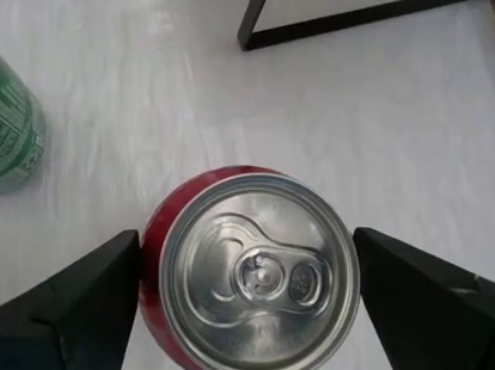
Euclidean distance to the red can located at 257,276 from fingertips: 1.5 centimetres.
